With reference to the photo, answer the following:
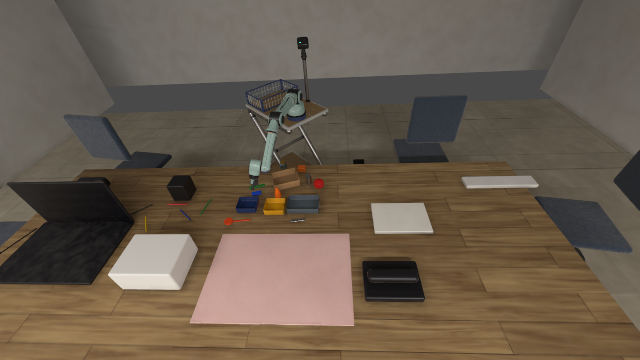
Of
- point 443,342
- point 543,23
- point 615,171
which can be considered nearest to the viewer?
point 443,342

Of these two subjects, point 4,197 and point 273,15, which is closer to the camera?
point 4,197

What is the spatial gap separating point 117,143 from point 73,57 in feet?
11.28

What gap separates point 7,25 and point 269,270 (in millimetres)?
4950

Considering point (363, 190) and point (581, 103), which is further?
point (581, 103)

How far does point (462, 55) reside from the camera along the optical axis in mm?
5252

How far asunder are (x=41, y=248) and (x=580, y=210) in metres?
3.82

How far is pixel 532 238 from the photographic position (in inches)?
64.12

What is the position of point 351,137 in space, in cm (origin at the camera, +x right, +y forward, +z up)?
(45.1, 388.7, 60.8)

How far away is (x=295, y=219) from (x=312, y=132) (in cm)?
241.3

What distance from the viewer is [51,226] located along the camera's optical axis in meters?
1.88

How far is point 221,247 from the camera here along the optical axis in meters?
1.69

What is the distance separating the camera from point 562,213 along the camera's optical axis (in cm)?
208.4

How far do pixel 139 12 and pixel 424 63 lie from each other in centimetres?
543.7

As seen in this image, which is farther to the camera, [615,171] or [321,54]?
[321,54]

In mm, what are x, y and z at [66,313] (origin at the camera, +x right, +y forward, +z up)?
(-1339, 1434, -705)

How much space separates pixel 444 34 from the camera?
5.02m

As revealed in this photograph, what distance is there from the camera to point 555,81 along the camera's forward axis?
14.442 feet

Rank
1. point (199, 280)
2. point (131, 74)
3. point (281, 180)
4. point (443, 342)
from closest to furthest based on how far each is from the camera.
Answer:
point (443, 342), point (199, 280), point (281, 180), point (131, 74)

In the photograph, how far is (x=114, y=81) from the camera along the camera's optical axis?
230.16 inches

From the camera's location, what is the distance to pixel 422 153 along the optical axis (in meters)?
2.75

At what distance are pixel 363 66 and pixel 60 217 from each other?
5132mm

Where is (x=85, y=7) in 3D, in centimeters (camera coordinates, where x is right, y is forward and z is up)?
(-426.9, 494.4, 314.0)
